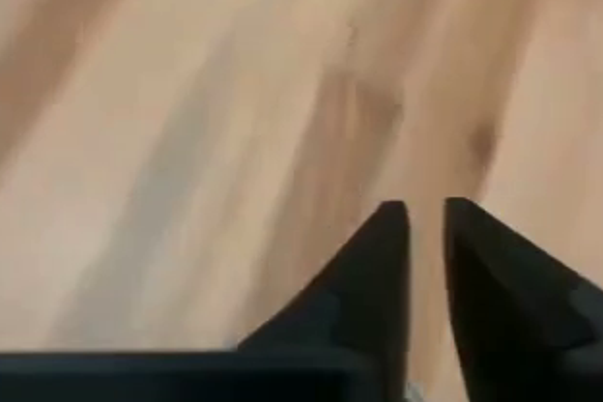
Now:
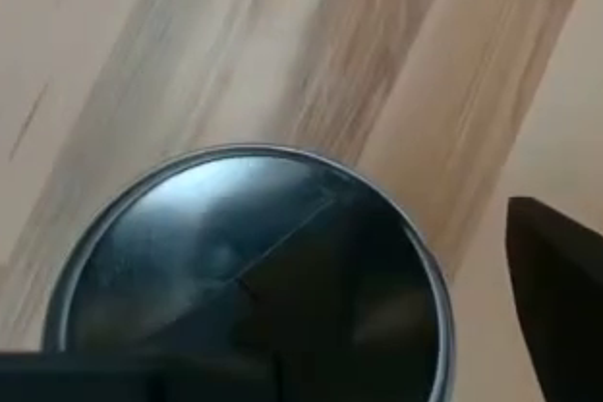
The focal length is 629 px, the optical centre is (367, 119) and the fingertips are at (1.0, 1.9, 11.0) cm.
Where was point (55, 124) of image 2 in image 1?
[36, 324]
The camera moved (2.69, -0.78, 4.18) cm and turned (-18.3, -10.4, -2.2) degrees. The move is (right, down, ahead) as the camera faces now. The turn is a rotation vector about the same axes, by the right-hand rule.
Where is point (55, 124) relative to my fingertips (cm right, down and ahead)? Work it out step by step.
Match in image 1: (36, 324)
Lens distortion: small
Without the rotation = (36, 324) rotated by (18.3, 10.4, 2.2) degrees = (179, 100)
Parallax in x = 179 − 55 = 124 px
Pixels from centre = 179 − 367 = -188 px
Depth = (focal length × move right − pixels from centre × move ahead) ÷ parallax = (629 × 2.69 − (-188) × 4.18) ÷ 124 = (1692.01 − (-785.84)) ÷ 124 = 2477.85 ÷ 124 = 20.0 cm
Right of the camera = (x − centre x) × depth ÷ focal length = (55 − 367) × 20.0 ÷ 629 = -9.9 cm
Down from the camera = (y − centre y) × depth ÷ focal length = (124 − 119) × 20.0 ÷ 629 = 0.2 cm
Offset = (right, down, depth) − fingertips = (-9.9, 0.2, 20.0) − (1.0, 1.9, 11.0) = (-10.9, -1.7, 9.0) cm
If I closed now, would that point be between the fingertips? no
